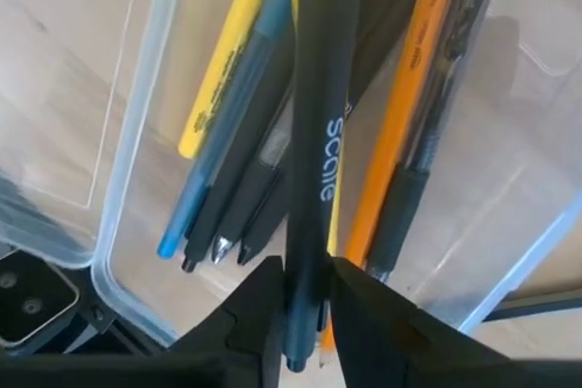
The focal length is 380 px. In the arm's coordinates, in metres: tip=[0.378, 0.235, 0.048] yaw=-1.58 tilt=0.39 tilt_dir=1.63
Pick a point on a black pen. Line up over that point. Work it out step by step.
Black pen: pixel (412, 169)
Going straight down, the gripper lands at: (308, 270)
Offset right in the picture ~ 0.023 m
Offset up in the picture ~ 0.025 m
Picture right, in the arm's axes = (cos(yaw), sin(yaw)) = (cos(-1.58), sin(-1.58)) = (-0.009, -1.000)
Picture up, in the arm's axes = (-sin(yaw), cos(yaw)) = (1.000, -0.009)
Move = offset right * picture right + offset up * picture up = 0.023 * (-0.009, -1.000) + 0.025 * (1.000, -0.009) = (0.025, -0.023) m
Target = tip + move = (0.378, 0.235) + (0.025, -0.023) = (0.403, 0.212) m
Distance to move = sqrt(0.025**2 + (-0.023)**2) = 0.034 m
Lined up already (within 0.02 m)? 0.034 >= 0.02, so no
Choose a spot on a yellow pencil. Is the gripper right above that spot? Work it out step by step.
Yellow pencil: pixel (232, 29)
Going straight down, the gripper lands at: (308, 270)
Offset right in the picture ~ -0.041 m
Offset up in the picture ~ 0.065 m
Picture right, in the arm's axes = (cos(yaw), sin(yaw)) = (cos(-1.58), sin(-1.58)) = (-0.009, -1.000)
Picture up, in the arm's axes = (-sin(yaw), cos(yaw)) = (1.000, -0.009)
Move = offset right * picture right + offset up * picture up = -0.041 * (-0.009, -1.000) + 0.065 * (1.000, -0.009) = (0.065, 0.040) m
Target = tip + move = (0.378, 0.235) + (0.065, 0.040) = (0.443, 0.275) m
Distance to move = sqrt(0.065**2 + 0.040**2) = 0.076 m
Lined up (within 0.02 m)? 0.076 >= 0.02, so no
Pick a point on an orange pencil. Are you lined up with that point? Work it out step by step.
Orange pencil: pixel (379, 174)
Going straight down, the gripper lands at: (308, 270)
Offset right in the picture ~ 0.014 m
Offset up in the picture ~ 0.023 m
Picture right, in the arm's axes = (cos(yaw), sin(yaw)) = (cos(-1.58), sin(-1.58)) = (-0.009, -1.000)
Picture up, in the arm's axes = (-sin(yaw), cos(yaw)) = (1.000, -0.009)
Move = offset right * picture right + offset up * picture up = 0.014 * (-0.009, -1.000) + 0.023 * (1.000, -0.009) = (0.023, -0.014) m
Target = tip + move = (0.378, 0.235) + (0.023, -0.014) = (0.401, 0.221) m
Distance to move = sqrt(0.023**2 + (-0.014)**2) = 0.027 m
Lined up (within 0.02 m)? 0.027 >= 0.02, so no
